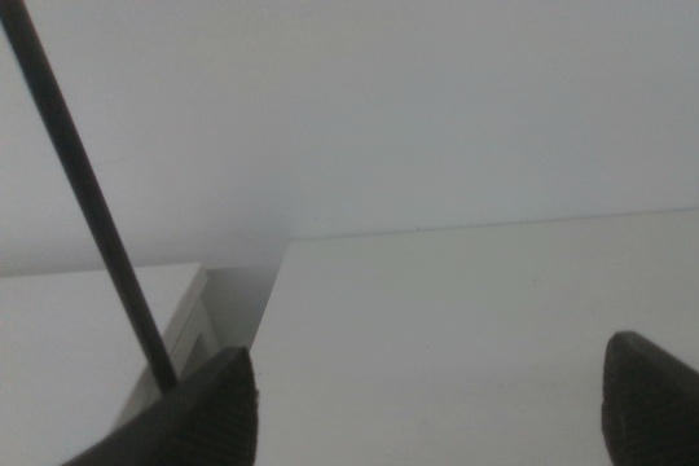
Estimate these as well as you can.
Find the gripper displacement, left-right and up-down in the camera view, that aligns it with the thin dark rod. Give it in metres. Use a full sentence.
To point right at the thin dark rod, I need to shift 0.236 meters to the left and 0.063 meters up.
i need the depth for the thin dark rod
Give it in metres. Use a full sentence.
The camera sees the thin dark rod at a depth of 0.345 meters.
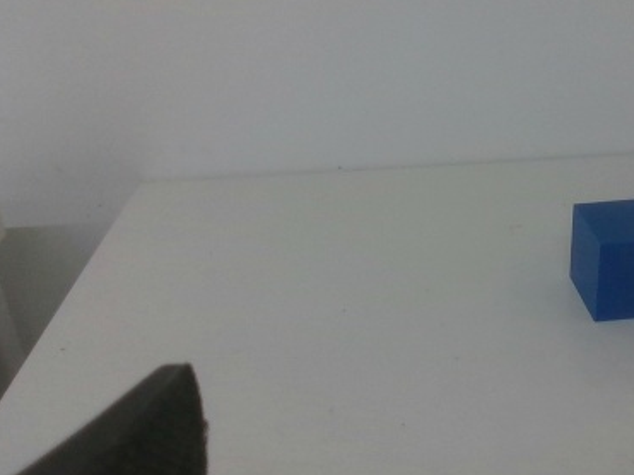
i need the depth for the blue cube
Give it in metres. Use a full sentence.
The camera sees the blue cube at a depth of 0.421 meters.
